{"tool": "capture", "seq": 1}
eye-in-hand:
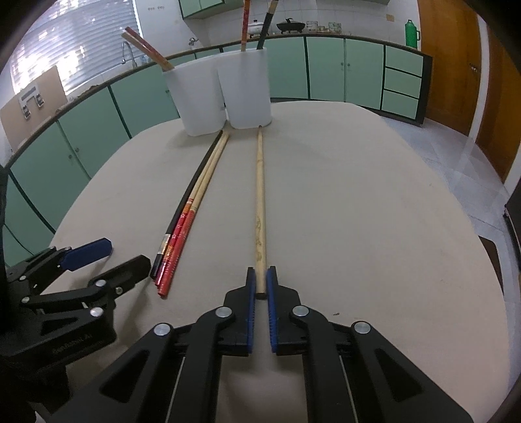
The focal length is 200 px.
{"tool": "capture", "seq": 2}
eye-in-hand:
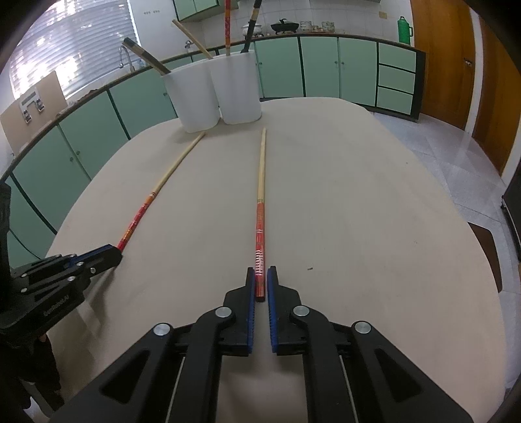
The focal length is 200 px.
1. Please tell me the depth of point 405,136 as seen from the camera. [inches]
46.5 inches
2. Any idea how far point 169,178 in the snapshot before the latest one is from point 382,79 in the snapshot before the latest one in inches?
79.1 inches
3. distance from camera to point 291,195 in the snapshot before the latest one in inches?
6.9 inches
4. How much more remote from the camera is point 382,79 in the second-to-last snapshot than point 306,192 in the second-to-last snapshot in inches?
41.2 inches
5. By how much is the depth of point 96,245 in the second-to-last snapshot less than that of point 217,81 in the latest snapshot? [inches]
4.1 inches
